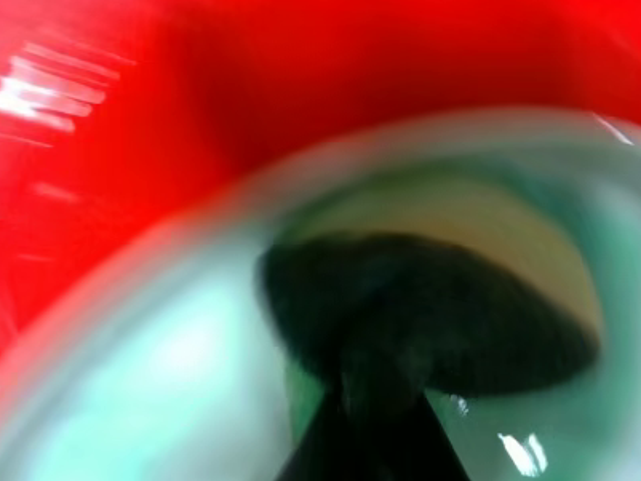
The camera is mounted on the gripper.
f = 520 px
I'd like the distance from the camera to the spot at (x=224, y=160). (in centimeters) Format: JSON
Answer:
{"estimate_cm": 9.6}
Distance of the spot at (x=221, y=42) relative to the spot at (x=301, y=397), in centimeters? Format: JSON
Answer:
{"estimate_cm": 7.1}
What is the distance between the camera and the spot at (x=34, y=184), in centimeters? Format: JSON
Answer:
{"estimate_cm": 8.5}
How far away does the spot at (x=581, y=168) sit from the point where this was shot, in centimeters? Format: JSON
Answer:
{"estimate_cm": 11.1}
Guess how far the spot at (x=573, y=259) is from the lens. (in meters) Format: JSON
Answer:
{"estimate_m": 0.120}
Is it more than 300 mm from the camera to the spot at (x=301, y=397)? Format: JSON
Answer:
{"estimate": false}
